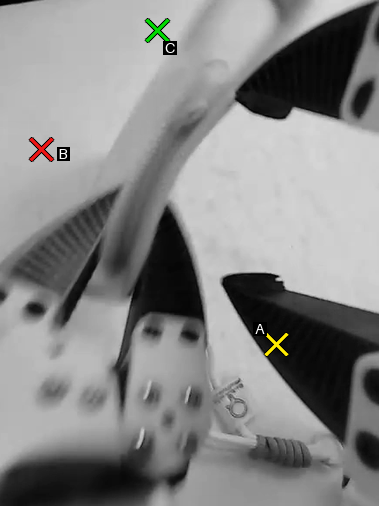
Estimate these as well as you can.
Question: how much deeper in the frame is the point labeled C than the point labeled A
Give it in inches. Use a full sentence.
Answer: The front-to-back separation from the point labeled A back to the point labeled C is 10.3in.

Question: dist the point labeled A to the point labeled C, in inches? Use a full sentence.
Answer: The actual distance between the point labeled A and the point labeled C is close to 14.0in.

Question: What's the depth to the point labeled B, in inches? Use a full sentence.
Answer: The camera sees the point labeled B at a depth of 12.6in.

